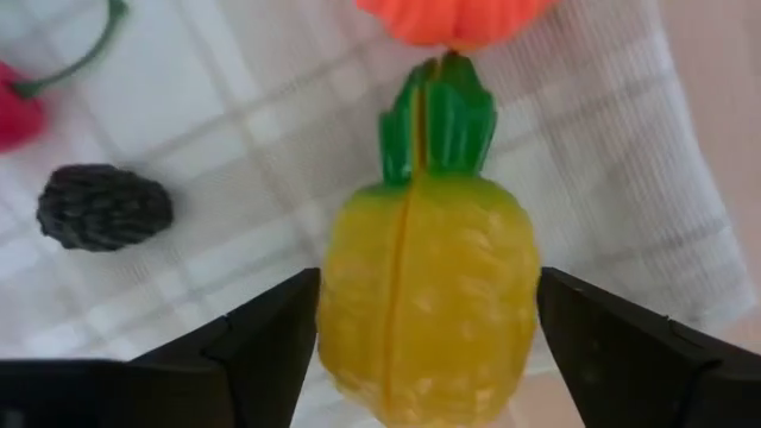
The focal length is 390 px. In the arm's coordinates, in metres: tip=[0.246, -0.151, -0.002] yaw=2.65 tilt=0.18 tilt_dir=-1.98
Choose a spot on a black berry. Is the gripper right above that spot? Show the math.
Black berry: at (104, 205)
Going straight down, the gripper lands at: (419, 285)
Error right in the picture ≈ -0.077 m
Error up in the picture ≈ 0.025 m
Picture right, in the arm's axes = (cos(yaw), sin(yaw)) = (cos(2.65), sin(2.65)) = (-0.882, 0.472)
Picture up, in the arm's axes = (-sin(yaw), cos(yaw)) = (-0.472, -0.882)
Move = error right × picture right + error up × picture up = -0.077 × (-0.882, 0.472) + 0.025 × (-0.472, -0.882) = (0.056, -0.058) m
New position = tip + move = (0.246, -0.151) + (0.056, -0.058) = (0.302, -0.209) m
Distance to move = √(0.056² + (-0.058)²) = 0.081 m
Lined up (within 0.02 m)? 0.081 ≥ 0.02, so no
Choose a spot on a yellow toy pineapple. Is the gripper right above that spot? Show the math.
Yellow toy pineapple: at (425, 296)
Going straight down, the gripper lands at: (419, 285)
Error right in the picture ≈ -0.002 m
Error up in the picture ≈ 0.010 m (measured parallel to the ground, though from here the point appears below the landing spot)
Picture right, in the arm's axes = (cos(yaw), sin(yaw)) = (cos(2.65), sin(2.65)) = (-0.882, 0.472)
Picture up, in the arm's axes = (-sin(yaw), cos(yaw)) = (-0.472, -0.882)
Move = error right × picture right + error up × picture up = -0.002 × (-0.882, 0.472) + 0.010 × (-0.472, -0.882) = (-0.003, -0.010) m
New position = tip + move = (0.246, -0.151) + (-0.003, -0.010) = (0.243, -0.161) m
Distance to move = √((-0.003)² + (-0.010)²) = 0.010 m
Lined up (within 0.02 m)? 0.010 < 0.02, so yes
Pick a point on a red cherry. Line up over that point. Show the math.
Red cherry: at (18, 101)
Going straight down, the gripper lands at: (419, 285)
Error right in the picture ≈ -0.099 m
Error up in the picture ≈ 0.049 m
Picture right, in the arm's axes = (cos(yaw), sin(yaw)) = (cos(2.65), sin(2.65)) = (-0.882, 0.472)
Picture up, in the arm's axes = (-sin(yaw), cos(yaw)) = (-0.472, -0.882)
Move = error right × picture right + error up × picture up = -0.099 × (-0.882, 0.472) + 0.049 × (-0.472, -0.882) = (0.064, -0.090) m
New position = tip + move = (0.246, -0.151) + (0.064, -0.090) = (0.310, -0.241) m
Distance to move = √(0.064² + (-0.090)²) = 0.110 m
Lined up to begin with (within 0.02 m)? 0.110 ≥ 0.02, so no
